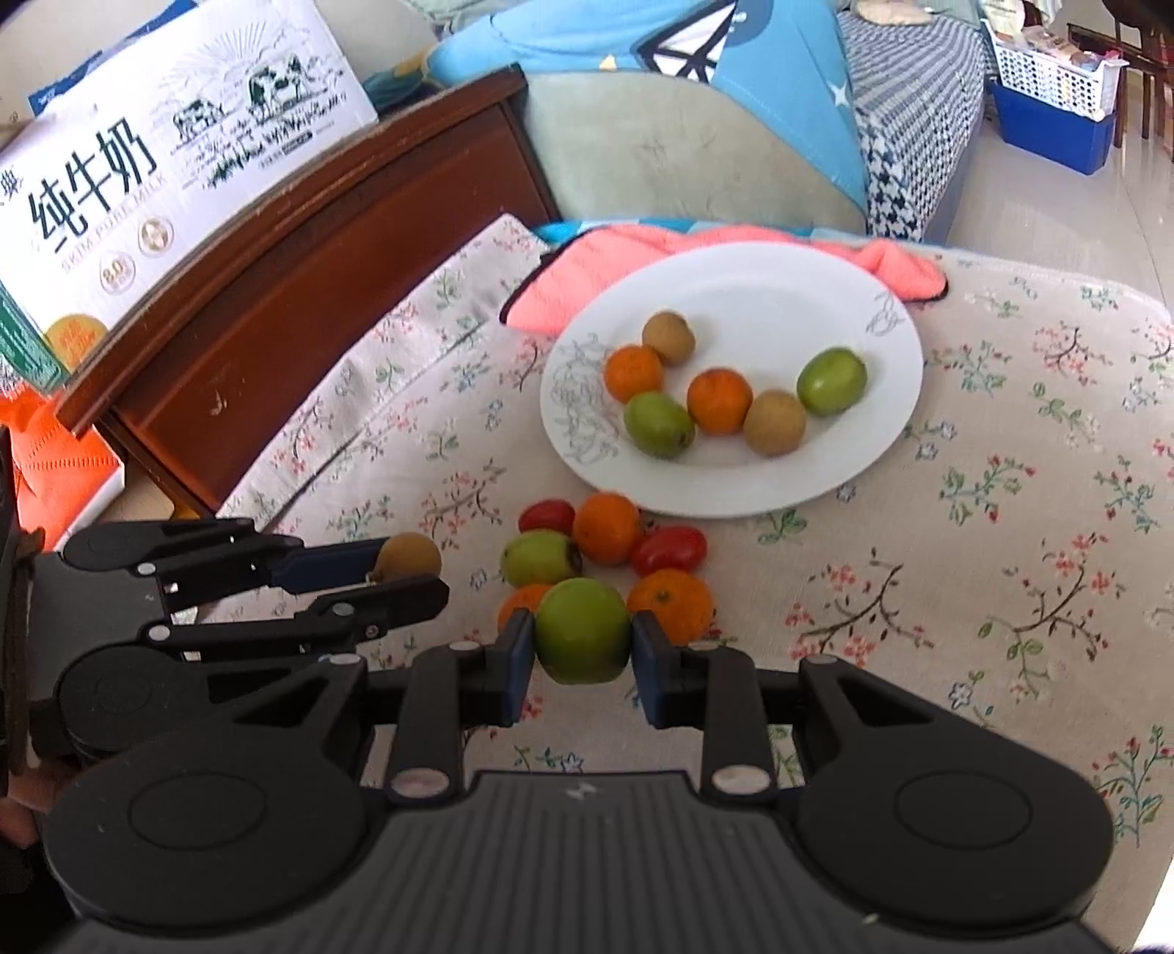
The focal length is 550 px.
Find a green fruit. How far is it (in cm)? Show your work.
Location: (582, 629)
Edge pixels: (583, 577), (583, 683)
Size in pixels = 683 - 577 = 106 px
Real size ≈ 2.7 cm
Distance = focal length × real size / size in pixels = 550 × 2.7 / 106 = 14.0 cm
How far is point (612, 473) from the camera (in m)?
0.249
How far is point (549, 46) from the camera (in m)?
0.363
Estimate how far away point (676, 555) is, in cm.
20.8
